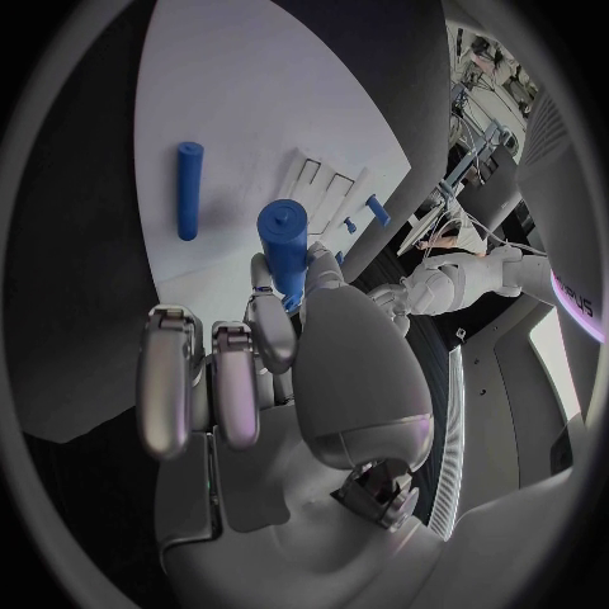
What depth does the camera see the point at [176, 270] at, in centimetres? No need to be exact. 13 cm
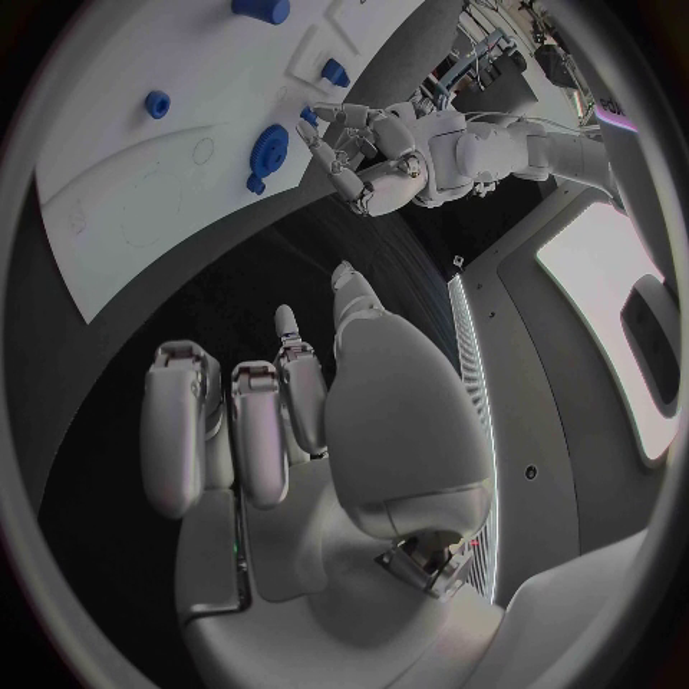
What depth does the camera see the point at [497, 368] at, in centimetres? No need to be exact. 157 cm
